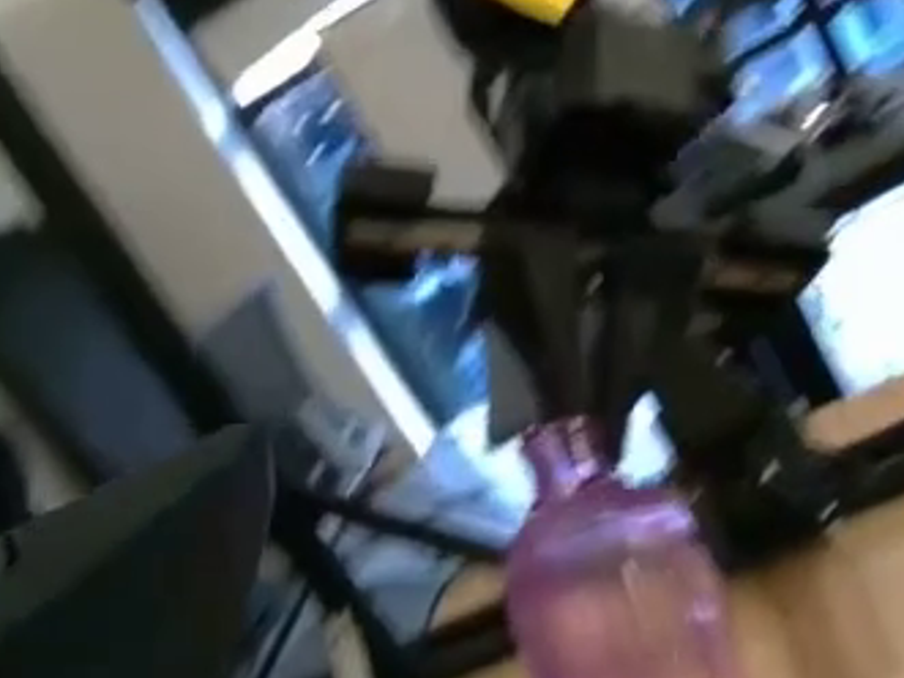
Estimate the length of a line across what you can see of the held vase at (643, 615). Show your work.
Actual size ≈ 6.3 cm
Endpoints: (516, 655), (725, 591)
Apparent size = √((725 − 516)² + (655 − 591)²) = 219 px
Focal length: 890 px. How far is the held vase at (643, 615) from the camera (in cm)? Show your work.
Depth = focal length × actual size ÷ apparent size = 890 × 6.3 ÷ 219 = 25.6 cm
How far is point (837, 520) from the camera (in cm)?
72.2
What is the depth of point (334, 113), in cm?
379.2
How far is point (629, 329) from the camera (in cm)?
30.4
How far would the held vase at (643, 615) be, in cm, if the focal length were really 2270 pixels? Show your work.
Depth = focal length × actual size ÷ apparent size = 2270 × 6.3 ÷ 219 = 65.3 cm
